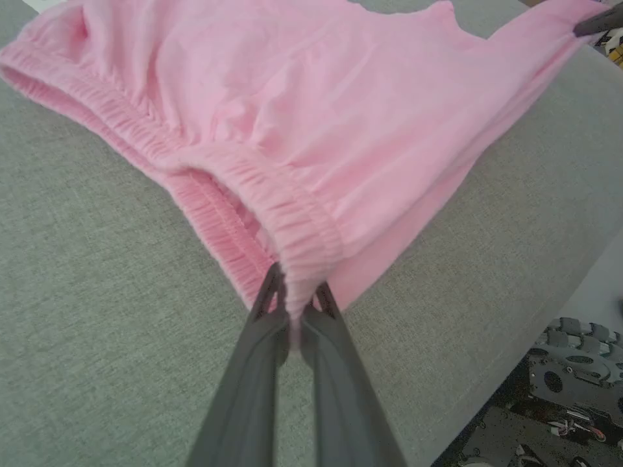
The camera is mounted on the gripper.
farthest of the point at (376,41) and the point at (615,407) ... The point at (615,407).
the point at (369,90) camera depth ... 7.6 in.
the point at (347,126) distance to camera ... 6.9 in.
front-most of the point at (336,52), the point at (283,136) ... The point at (283,136).
Euclidean distance the point at (347,126) to the point at (336,52) ... 2.8 in.
depth reading for the point at (47,137) ... 6.1 in.
